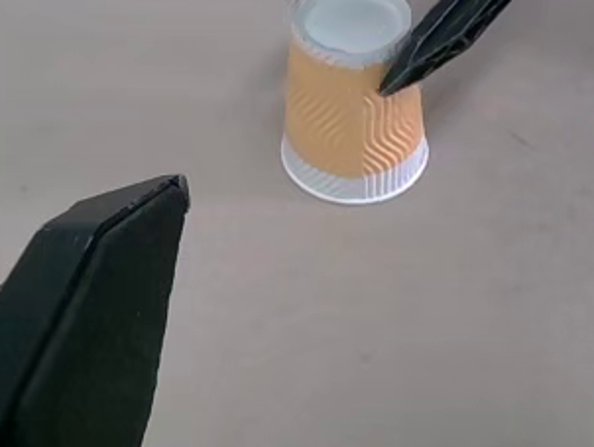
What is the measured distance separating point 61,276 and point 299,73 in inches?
10.52

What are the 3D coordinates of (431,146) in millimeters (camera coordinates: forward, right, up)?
(383, 68, 38)

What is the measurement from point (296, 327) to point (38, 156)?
0.169 m

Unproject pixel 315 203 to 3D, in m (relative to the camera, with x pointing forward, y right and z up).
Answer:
(0.367, 0.010, 0.010)

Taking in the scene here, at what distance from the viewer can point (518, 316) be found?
0.320 metres

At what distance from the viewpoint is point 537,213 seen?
13.85 inches

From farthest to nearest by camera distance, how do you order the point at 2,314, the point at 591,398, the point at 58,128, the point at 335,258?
the point at 58,128
the point at 335,258
the point at 591,398
the point at 2,314

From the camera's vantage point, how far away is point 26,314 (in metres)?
0.071

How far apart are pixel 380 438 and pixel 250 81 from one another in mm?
210

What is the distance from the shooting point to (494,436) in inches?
11.38

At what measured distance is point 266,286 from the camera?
341 millimetres

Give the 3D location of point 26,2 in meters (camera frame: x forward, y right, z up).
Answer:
(0.488, -0.166, 0.137)

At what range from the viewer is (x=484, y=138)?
0.383 metres

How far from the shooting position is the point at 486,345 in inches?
12.32

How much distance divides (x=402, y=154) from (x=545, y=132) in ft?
0.268

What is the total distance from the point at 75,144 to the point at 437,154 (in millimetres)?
183

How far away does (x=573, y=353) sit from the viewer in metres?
0.306

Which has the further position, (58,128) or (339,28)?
(58,128)

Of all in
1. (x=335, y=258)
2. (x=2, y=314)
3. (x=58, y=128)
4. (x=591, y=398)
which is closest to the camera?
(x=2, y=314)

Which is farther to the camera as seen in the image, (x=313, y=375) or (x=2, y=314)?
(x=313, y=375)

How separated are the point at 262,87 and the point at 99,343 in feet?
1.157

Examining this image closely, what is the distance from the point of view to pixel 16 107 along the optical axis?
16.85 inches

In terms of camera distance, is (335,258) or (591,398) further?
(335,258)
